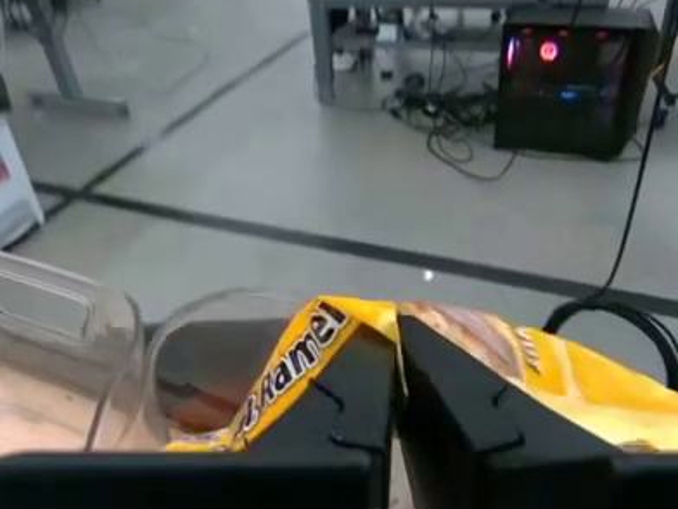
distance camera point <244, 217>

77.2 in.

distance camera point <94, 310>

9.0 in.

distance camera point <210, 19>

154.8 in.

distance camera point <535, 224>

70.1 in.

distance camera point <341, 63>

115.1 in.

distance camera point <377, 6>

90.0 in.

